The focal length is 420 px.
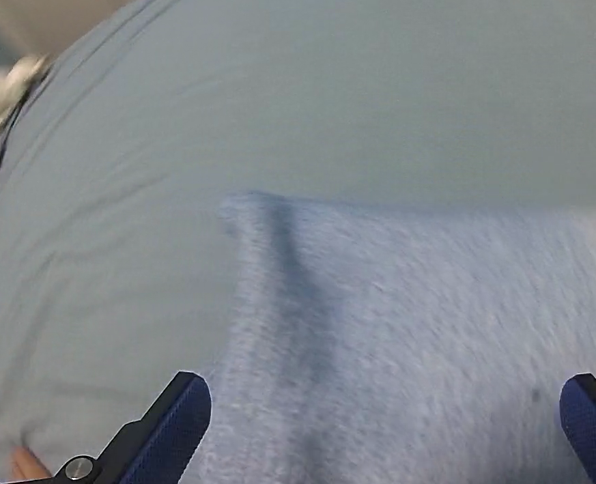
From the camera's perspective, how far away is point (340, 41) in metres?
0.273

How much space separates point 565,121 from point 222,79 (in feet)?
0.822

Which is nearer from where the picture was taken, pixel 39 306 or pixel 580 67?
pixel 580 67

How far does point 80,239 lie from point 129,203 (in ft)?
0.223

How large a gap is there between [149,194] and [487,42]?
0.825 feet

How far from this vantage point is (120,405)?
236 millimetres

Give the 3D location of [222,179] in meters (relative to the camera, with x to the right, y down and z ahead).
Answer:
(-0.048, -0.038, 0.260)

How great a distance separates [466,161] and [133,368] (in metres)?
0.226

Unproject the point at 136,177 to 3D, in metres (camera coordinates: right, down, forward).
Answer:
(-0.129, -0.050, 0.313)

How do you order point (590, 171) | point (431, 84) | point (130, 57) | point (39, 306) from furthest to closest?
1. point (130, 57)
2. point (39, 306)
3. point (431, 84)
4. point (590, 171)

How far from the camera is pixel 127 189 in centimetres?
31.4

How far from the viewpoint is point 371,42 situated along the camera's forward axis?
0.259 metres

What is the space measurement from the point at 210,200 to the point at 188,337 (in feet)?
0.277

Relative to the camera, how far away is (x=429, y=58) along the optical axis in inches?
9.11

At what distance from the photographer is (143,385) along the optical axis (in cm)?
23.0

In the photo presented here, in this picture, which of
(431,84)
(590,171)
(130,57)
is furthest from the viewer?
(130,57)

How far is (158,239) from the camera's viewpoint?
0.269 m

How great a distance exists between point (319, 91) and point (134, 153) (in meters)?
0.171

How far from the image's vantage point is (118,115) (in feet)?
1.255

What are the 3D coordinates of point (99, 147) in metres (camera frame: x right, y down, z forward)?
(-0.198, -0.090, 0.373)

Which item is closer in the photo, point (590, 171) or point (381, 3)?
point (590, 171)

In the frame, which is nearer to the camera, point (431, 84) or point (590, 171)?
point (590, 171)

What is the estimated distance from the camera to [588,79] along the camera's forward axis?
0.182m
